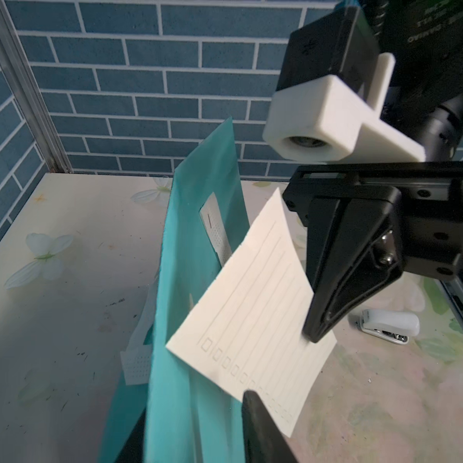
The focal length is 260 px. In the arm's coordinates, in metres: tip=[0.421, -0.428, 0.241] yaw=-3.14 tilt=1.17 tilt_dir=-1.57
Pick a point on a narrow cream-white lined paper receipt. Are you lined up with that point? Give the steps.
Narrow cream-white lined paper receipt: pixel (239, 340)
Where the gripper would land if lowered vertically: (204, 450)
Gap right in the image ≈ 0.016 m
Gap up in the image ≈ 0.023 m
Image right, in the arm's axes = (cos(yaw), sin(yaw)) = (cos(-3.14), sin(-3.14)) = (-1.000, -0.002)
Image up, in the arm's axes = (-sin(yaw), cos(yaw)) = (0.002, -1.000)
Move = gap right × image right + gap up × image up = 0.016 × (-1.000, -0.002) + 0.023 × (0.002, -1.000) = (-0.016, -0.023) m
New position = tip + move = (0.421, -0.428) + (-0.016, -0.023) = (0.405, -0.451) m
Distance to move = √((-0.016)² + (-0.023)²) = 0.028 m
Lined up (within 0.02 m)? 0.028 ≥ 0.02, so no
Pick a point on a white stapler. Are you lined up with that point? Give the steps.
White stapler: pixel (391, 325)
Where the gripper would land if lowered vertically: (204, 450)
Gap right in the image ≈ 0.238 m
Gap up in the image ≈ 0.119 m
Image right, in the arm's axes = (cos(yaw), sin(yaw)) = (cos(-3.14), sin(-3.14)) = (-1.000, -0.002)
Image up, in the arm's axes = (-sin(yaw), cos(yaw)) = (0.002, -1.000)
Move = gap right × image right + gap up × image up = 0.238 × (-1.000, -0.002) + 0.119 × (0.002, -1.000) = (-0.238, -0.119) m
New position = tip + move = (0.421, -0.428) + (-0.238, -0.119) = (0.183, -0.547) m
Distance to move = √((-0.238)² + (-0.119)²) = 0.266 m
Lined up (within 0.02 m)? 0.266 ≥ 0.02, so no
